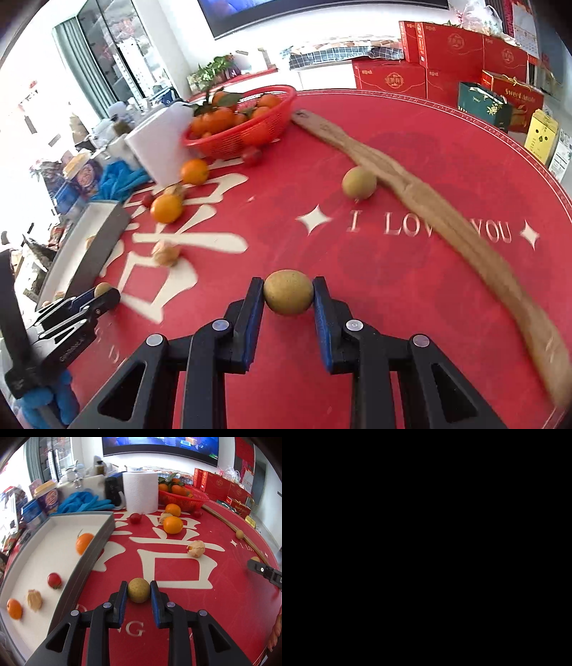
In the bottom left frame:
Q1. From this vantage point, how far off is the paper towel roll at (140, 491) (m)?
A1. about 0.198 m

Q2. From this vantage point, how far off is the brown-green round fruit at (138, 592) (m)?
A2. about 0.104 m

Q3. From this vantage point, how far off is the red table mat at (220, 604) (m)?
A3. about 0.105 m

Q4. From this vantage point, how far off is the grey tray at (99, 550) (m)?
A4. about 0.158 m

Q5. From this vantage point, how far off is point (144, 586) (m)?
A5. about 0.108 m

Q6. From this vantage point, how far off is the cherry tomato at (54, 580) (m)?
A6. about 0.112 m

